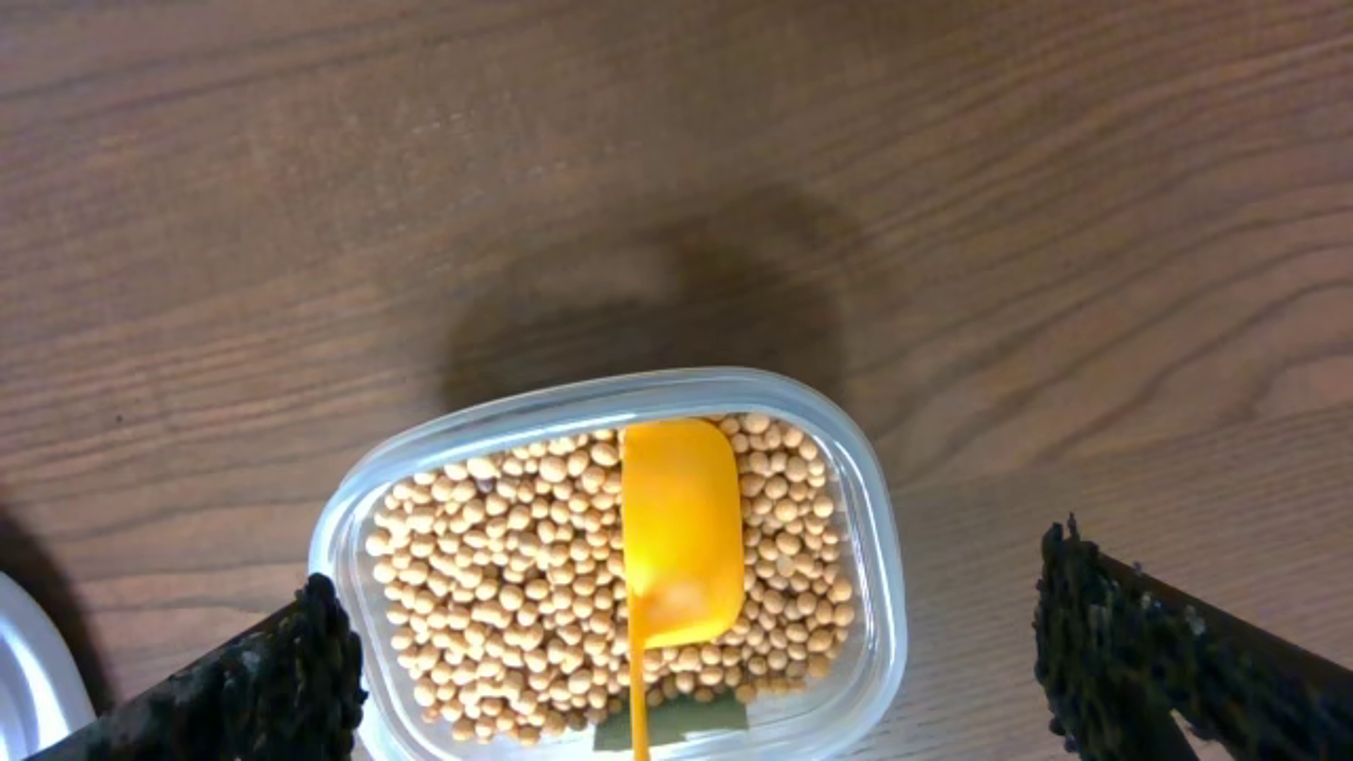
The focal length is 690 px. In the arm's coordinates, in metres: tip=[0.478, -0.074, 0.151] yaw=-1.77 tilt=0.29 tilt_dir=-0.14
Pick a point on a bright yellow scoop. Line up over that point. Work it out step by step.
Bright yellow scoop: at (679, 483)
Going straight down, the gripper lands at: (678, 455)
Offset right in the picture ≈ 0.001 m
Offset up in the picture ≈ -0.008 m
Picture right, in the arm's axes = (cos(yaw), sin(yaw)) = (cos(-1.77), sin(-1.77)) = (-0.198, -0.980)
Picture up, in the arm's axes = (-sin(yaw), cos(yaw)) = (0.980, -0.198)
Move = offset right × picture right + offset up × picture up = 0.001 × (-0.198, -0.980) + (-0.008) × (0.980, -0.198) = (-0.008, 0.001) m
Target = tip + move = (0.478, -0.074) + (-0.008, 0.001) = (0.470, -0.073) m
Length of the move = √((-0.008)² + 0.001²) = 0.008 m
Lined up to begin with (within 0.02 m)? 0.008 < 0.02, so yes
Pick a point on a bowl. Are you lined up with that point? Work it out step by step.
Bowl: at (806, 726)
Going straight down, the gripper lands at: (678, 455)
Offset right in the picture ≈ 0.039 m
Offset up in the picture ≈ -0.082 m
Picture right, in the arm's axes = (cos(yaw), sin(yaw)) = (cos(-1.77), sin(-1.77)) = (-0.198, -0.980)
Picture up, in the arm's axes = (-sin(yaw), cos(yaw)) = (0.980, -0.198)
Move = offset right × picture right + offset up × picture up = 0.039 × (-0.198, -0.980) + (-0.082) × (0.980, -0.198) = (-0.088, -0.022) m
Target = tip + move = (0.478, -0.074) + (-0.088, -0.022) = (0.390, -0.096) m
Length of the move = √((-0.088)² + (-0.022)²) = 0.091 m
Lined up (within 0.02 m)? 0.091 ≥ 0.02, so no
